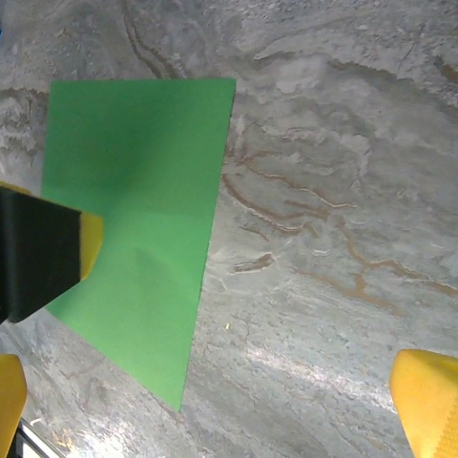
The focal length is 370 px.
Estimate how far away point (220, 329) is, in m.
0.205
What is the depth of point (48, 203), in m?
0.164
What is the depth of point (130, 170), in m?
0.250
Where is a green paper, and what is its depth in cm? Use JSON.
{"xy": [134, 150], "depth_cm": 24.7}
